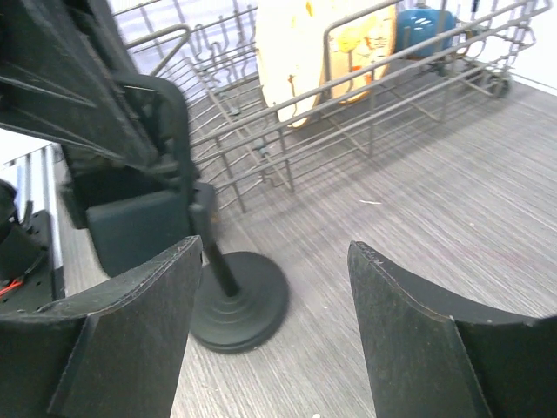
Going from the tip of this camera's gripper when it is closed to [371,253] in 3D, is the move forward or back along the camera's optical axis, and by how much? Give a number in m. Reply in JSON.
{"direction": "back", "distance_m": 0.025}

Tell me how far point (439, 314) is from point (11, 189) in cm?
49.1

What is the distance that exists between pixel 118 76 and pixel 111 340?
0.137 metres

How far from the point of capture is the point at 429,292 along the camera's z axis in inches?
3.48

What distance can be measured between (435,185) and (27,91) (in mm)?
400

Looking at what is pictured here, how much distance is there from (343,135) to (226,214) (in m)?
0.210

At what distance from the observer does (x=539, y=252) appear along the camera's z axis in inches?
13.05

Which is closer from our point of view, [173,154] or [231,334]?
[173,154]

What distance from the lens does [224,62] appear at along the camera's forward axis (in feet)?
2.193

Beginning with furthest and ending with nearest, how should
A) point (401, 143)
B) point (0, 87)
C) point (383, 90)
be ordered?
point (383, 90)
point (401, 143)
point (0, 87)

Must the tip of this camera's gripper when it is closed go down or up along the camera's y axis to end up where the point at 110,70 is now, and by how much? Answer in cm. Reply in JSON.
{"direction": "up", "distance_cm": 8.6}

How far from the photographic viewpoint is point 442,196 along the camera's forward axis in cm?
40.0

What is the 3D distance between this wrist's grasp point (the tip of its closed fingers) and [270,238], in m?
0.260

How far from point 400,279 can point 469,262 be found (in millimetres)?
289

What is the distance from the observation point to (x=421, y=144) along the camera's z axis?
1.527 feet

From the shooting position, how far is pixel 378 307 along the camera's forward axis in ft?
0.350

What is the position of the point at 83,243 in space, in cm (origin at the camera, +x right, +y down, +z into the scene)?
(-27.1, 4.8, 46.5)

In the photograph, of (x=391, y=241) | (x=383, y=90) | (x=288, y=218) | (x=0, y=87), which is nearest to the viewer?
(x=0, y=87)

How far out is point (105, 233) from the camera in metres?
0.189

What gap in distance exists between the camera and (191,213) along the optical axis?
0.193 m

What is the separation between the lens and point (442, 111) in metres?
0.483

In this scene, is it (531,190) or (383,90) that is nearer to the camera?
(531,190)

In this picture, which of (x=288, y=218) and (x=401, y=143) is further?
(x=401, y=143)

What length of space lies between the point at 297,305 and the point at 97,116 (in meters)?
0.255

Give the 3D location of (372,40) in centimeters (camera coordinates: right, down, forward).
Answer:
(11.8, -21.4, 43.1)

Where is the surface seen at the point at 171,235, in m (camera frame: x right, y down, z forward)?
(-0.063, 0.016, 0.198)

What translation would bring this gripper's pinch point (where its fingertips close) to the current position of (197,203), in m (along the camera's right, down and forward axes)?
(-0.044, -0.021, 0.044)
